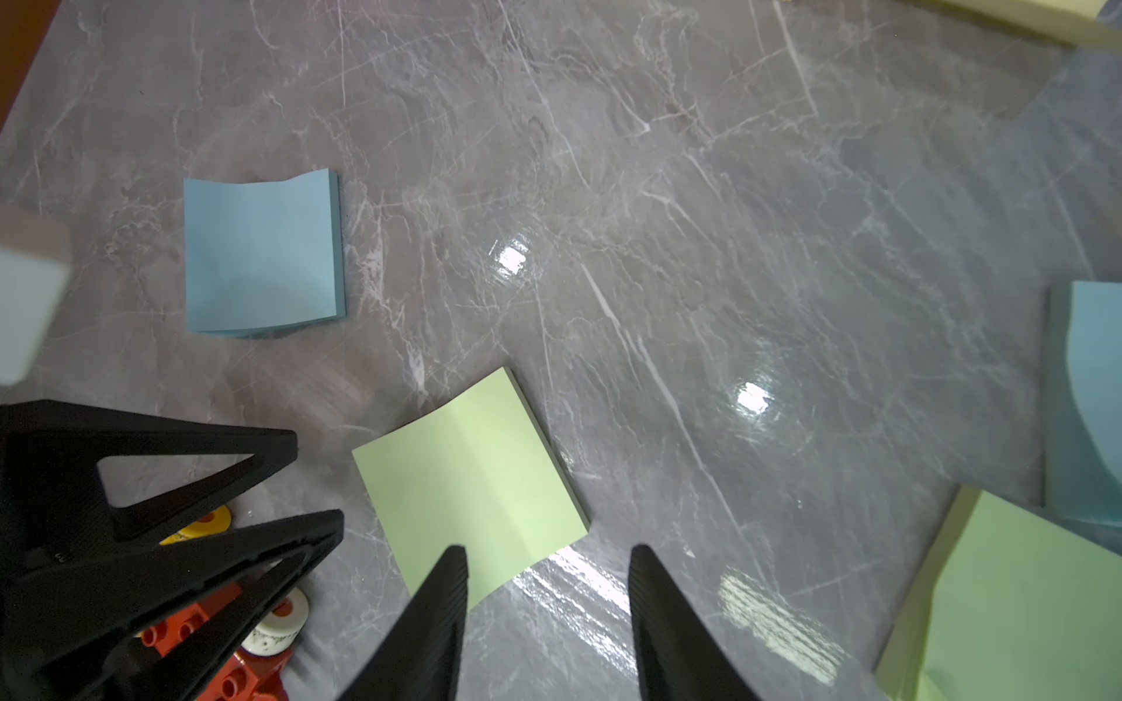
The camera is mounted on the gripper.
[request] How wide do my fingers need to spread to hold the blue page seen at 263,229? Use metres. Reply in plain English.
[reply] About 0.077 m.
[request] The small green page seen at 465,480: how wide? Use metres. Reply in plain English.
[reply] It's about 0.085 m across.
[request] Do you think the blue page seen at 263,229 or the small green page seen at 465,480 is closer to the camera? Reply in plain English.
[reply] The small green page is nearer the lens.
